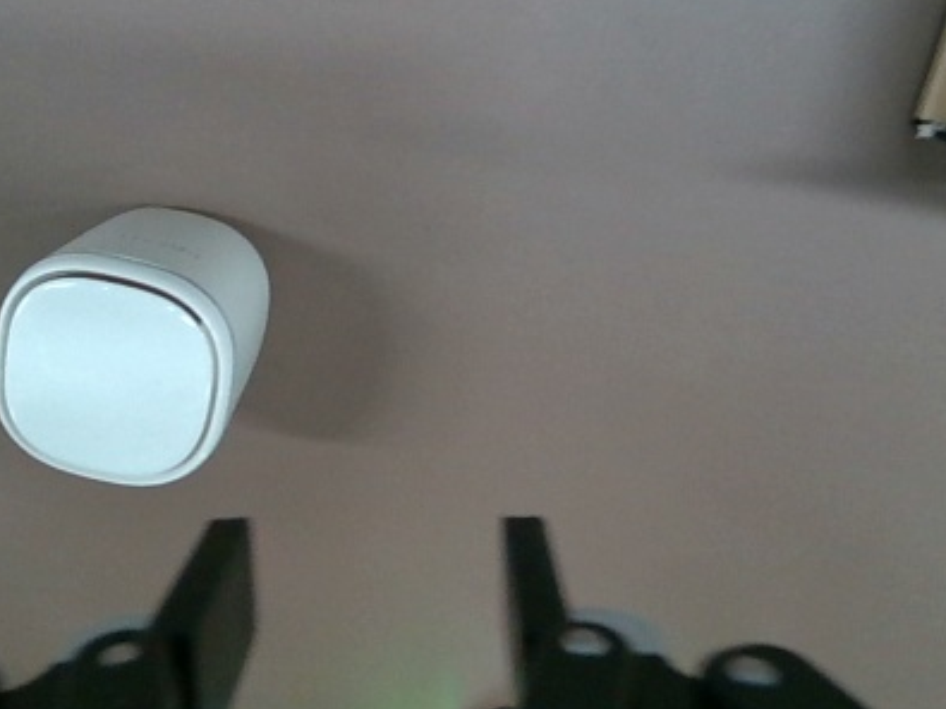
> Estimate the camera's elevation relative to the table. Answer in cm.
58.7 cm
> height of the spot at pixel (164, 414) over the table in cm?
13.4 cm
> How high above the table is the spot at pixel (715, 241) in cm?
0.0 cm
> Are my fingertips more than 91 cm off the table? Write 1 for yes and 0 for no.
0
